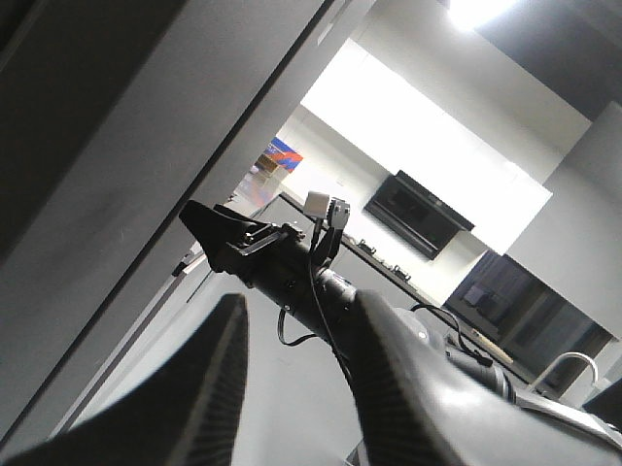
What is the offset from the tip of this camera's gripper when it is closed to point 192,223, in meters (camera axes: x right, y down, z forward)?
(-0.107, -0.017, 0.362)

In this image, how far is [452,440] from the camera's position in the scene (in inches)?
2.43

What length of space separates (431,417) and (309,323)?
39.0 cm

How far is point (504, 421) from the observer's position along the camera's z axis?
0.067 m

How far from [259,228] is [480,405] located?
413 mm

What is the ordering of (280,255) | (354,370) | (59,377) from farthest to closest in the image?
(59,377), (280,255), (354,370)

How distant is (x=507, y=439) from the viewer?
0.204 feet

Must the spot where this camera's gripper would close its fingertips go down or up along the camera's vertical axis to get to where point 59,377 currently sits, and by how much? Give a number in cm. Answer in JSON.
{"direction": "down", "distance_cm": 25.0}

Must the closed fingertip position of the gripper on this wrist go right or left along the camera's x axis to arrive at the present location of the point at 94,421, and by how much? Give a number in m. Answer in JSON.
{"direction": "left", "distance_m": 0.028}

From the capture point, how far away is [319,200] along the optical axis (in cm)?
46.7

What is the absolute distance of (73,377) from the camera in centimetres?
91.5

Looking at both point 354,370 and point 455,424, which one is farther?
point 354,370

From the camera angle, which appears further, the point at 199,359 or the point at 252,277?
the point at 252,277

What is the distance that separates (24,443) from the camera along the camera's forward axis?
0.907 metres

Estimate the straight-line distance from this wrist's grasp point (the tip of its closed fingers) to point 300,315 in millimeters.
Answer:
336

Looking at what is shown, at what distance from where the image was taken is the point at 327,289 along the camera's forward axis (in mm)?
438

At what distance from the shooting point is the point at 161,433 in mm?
62

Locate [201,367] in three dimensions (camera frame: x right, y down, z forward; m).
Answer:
(-0.017, 0.027, 0.082)

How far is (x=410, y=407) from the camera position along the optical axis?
0.239 feet

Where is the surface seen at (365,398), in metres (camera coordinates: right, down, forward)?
(0.014, 0.041, 0.104)

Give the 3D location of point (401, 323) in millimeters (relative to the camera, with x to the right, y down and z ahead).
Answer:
(22, 24, 102)

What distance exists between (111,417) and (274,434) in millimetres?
2648

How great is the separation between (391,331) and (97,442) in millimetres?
57

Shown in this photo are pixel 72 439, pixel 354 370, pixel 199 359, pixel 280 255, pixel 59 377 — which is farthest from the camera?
pixel 59 377

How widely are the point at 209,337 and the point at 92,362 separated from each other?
1.043m

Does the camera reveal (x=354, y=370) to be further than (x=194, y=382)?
Yes
